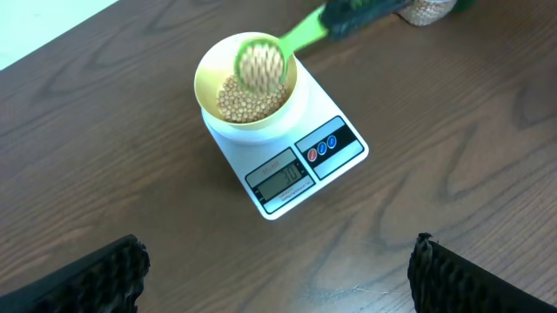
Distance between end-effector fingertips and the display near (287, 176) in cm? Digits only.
24.4
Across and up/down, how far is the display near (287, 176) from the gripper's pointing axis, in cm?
0.8 right, 9.8 down
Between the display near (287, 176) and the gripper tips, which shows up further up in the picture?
the display near (287, 176)
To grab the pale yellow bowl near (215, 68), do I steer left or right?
left
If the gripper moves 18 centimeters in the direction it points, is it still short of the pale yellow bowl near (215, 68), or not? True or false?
true
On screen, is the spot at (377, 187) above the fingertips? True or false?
true
